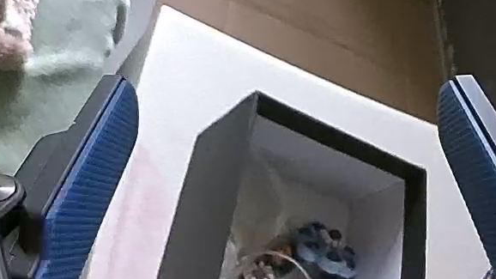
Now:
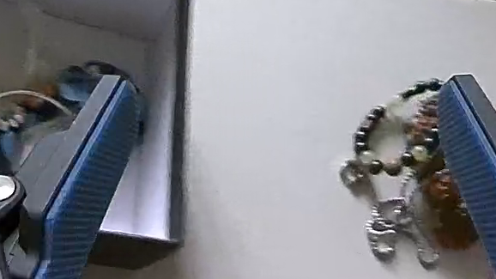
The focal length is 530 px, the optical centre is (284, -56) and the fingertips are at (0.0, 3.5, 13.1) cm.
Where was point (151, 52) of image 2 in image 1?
[354, 216]
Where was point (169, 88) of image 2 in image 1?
[395, 259]
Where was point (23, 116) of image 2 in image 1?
[273, 274]
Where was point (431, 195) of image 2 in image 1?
out of view
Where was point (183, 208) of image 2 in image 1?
out of view
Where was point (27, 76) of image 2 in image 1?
[272, 238]
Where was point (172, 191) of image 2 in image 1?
out of view
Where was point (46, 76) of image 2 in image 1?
[286, 237]
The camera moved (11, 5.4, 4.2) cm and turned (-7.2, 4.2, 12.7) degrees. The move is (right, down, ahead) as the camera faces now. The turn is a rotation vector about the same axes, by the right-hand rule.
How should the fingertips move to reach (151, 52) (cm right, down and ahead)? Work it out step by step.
Same point in image 1: (354, 216)
Lens distortion: too large to triangulate
Depth by eye ≈ 23.5 cm
Right of the camera ≈ -6.1 cm
Down from the camera ≈ 5.0 cm
From the fingertips = (right, down, depth) - fingertips = (-6.1, 5.0, 23.5) - (0.0, 3.5, 13.1) = (-6.1, 1.5, 10.4) cm
Between the fingers? no
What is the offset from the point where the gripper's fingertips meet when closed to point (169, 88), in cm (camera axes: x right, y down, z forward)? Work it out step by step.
Same point in image 1: (395, 259)
Lens distortion: too large to triangulate
Depth by eye ≈ 18.9 cm
Right of the camera ≈ -4.3 cm
Down from the camera ≈ 5.4 cm
From the fingertips = (right, down, depth) - fingertips = (-4.3, 5.4, 18.9) - (0.0, 3.5, 13.1) = (-4.3, 1.9, 5.8) cm
Between the fingers? no
